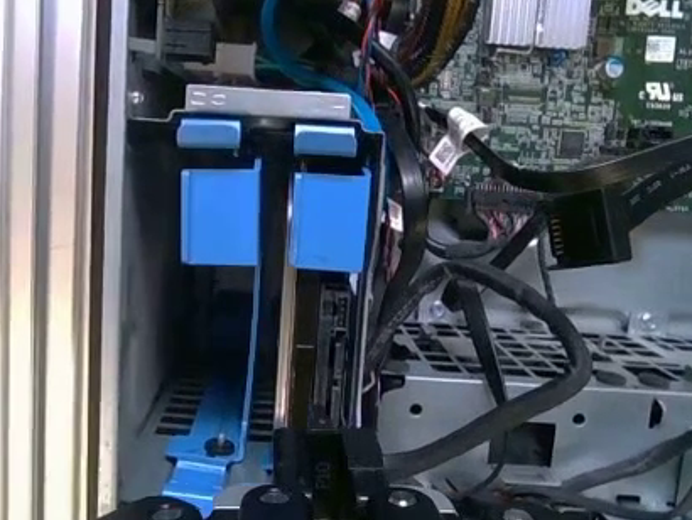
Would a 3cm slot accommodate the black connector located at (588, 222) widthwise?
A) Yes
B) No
A
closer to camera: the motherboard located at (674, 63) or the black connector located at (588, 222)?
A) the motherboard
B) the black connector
B
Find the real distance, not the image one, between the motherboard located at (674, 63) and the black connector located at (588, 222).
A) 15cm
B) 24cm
B
